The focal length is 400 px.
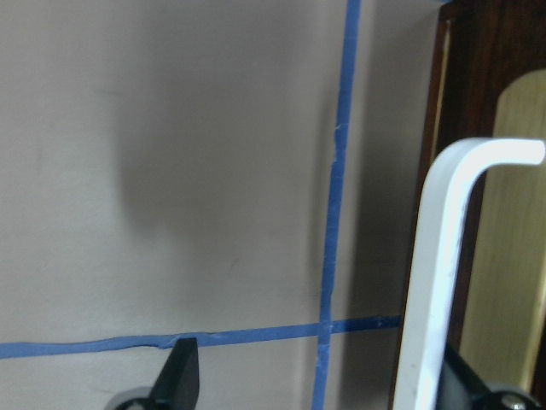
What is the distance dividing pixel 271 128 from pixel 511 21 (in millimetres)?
147

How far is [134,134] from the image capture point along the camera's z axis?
23.5 centimetres

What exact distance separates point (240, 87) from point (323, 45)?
0.062m

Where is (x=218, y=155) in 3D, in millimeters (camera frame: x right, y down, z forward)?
(-36, -32, 251)

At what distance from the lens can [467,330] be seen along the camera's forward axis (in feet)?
0.642

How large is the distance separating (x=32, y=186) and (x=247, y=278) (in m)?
0.142

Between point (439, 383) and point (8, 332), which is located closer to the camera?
point (439, 383)

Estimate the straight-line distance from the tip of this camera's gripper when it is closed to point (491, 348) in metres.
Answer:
0.089

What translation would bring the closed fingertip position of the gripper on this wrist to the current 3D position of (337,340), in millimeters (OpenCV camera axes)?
(35, 45, 142)

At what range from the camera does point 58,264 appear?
0.237 metres

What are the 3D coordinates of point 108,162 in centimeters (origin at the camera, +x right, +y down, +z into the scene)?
(-9.9, -2.6, 23.4)

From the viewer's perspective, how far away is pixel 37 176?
8.88 inches

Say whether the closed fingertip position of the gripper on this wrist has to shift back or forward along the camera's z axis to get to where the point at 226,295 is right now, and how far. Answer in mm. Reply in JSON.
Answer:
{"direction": "forward", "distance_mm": 110}

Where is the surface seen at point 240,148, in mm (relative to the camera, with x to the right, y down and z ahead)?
(-23, -38, 254)

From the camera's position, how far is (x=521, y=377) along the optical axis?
165 mm

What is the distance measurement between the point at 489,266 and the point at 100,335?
22.9cm

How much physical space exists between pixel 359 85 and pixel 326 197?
79 millimetres

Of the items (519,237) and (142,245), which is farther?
(142,245)

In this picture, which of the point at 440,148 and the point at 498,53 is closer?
the point at 498,53

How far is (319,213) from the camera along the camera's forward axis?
278 millimetres

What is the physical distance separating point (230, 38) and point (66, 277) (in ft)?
0.578

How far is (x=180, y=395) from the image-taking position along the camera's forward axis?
12.1 cm

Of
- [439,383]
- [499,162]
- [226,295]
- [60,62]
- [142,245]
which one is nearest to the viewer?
[439,383]

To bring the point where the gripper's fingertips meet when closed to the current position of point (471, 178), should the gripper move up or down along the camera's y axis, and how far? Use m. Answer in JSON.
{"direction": "up", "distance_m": 0.068}

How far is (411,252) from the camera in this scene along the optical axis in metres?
0.298

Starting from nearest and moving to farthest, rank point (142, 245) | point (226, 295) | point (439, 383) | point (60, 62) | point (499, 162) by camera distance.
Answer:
point (439, 383) < point (499, 162) < point (60, 62) < point (142, 245) < point (226, 295)

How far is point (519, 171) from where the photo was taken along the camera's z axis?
0.560ft
